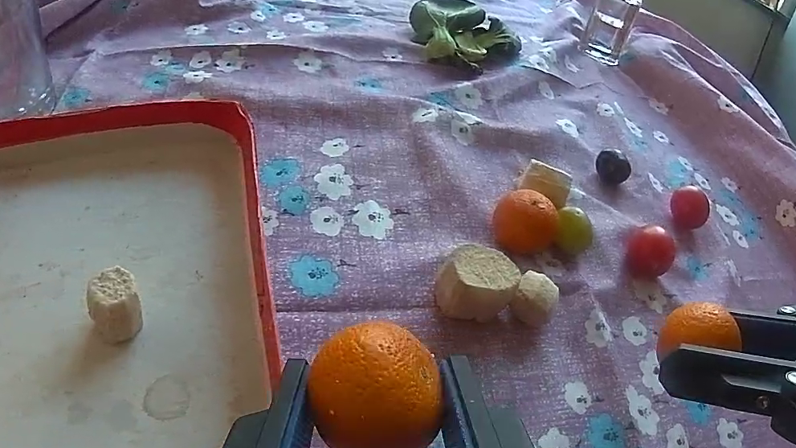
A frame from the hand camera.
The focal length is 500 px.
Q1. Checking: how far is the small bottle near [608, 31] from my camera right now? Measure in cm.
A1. The camera is 49.4cm from the small bottle near [608, 31].

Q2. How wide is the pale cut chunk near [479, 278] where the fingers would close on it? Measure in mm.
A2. Roughly 35mm.

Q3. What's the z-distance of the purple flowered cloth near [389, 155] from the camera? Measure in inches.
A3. 12.2in from the camera.

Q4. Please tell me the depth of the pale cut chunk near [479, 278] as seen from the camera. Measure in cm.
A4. Approximately 21.7cm.

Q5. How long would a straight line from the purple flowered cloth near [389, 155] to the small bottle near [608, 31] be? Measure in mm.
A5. They're about 374mm apart.

